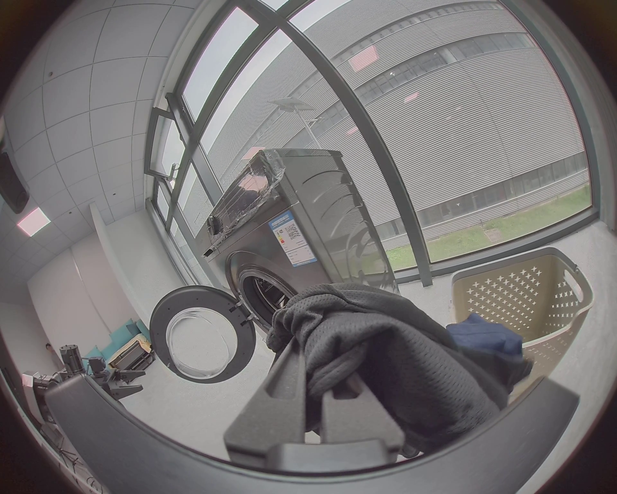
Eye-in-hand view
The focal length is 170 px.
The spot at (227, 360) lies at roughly 57 cm from the camera.
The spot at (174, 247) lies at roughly 321 cm from the camera.
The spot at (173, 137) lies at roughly 164 cm from the camera.
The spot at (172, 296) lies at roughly 51 cm from the camera.
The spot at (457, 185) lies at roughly 67 cm from the camera.
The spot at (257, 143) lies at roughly 114 cm from the camera.
